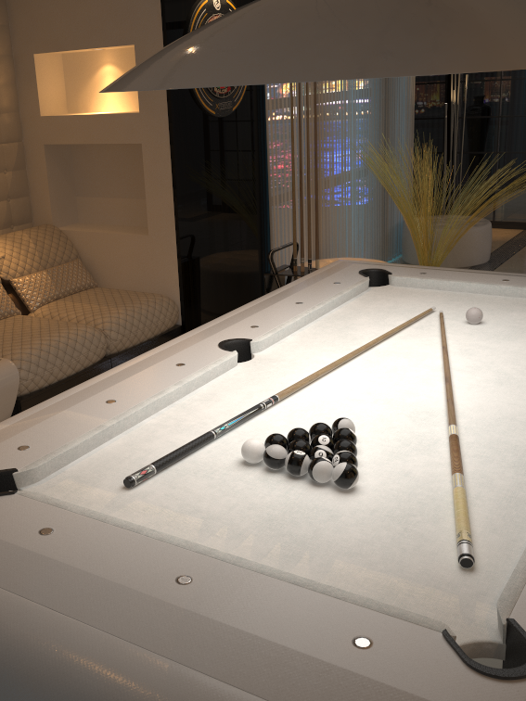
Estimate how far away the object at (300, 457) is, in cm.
188.8
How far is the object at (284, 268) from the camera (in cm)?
489.4
